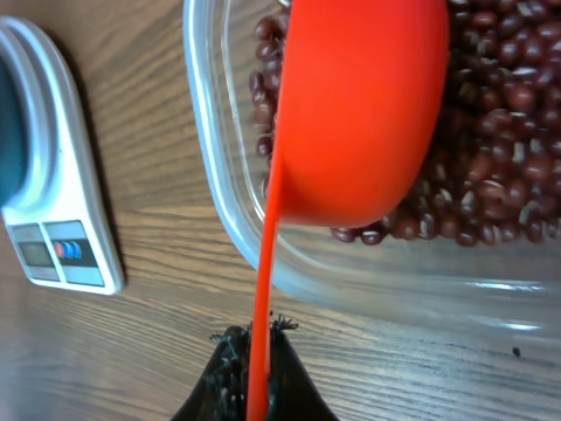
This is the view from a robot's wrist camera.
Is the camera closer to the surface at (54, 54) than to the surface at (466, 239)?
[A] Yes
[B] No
B
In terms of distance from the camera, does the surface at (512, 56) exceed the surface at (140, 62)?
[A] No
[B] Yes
A
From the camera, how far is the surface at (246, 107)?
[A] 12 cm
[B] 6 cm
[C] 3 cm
A
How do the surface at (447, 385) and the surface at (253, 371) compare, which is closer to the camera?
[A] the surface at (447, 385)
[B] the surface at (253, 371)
B
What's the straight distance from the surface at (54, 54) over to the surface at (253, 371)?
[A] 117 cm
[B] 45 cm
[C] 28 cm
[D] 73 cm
C
